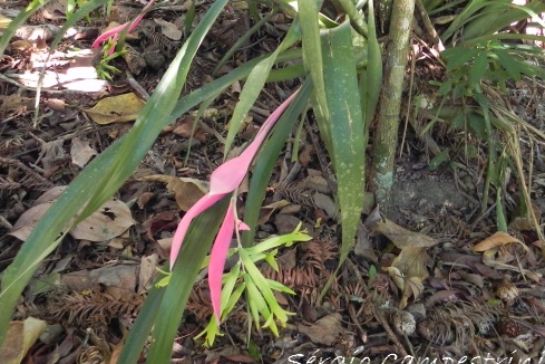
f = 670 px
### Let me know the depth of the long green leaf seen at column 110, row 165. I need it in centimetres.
Roughly 77.1 centimetres.

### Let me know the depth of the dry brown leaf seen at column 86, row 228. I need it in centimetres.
Roughly 113.1 centimetres.

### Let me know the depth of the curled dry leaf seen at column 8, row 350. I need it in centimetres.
Roughly 94.0 centimetres.

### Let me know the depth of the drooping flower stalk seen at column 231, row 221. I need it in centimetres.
Roughly 74.6 centimetres.

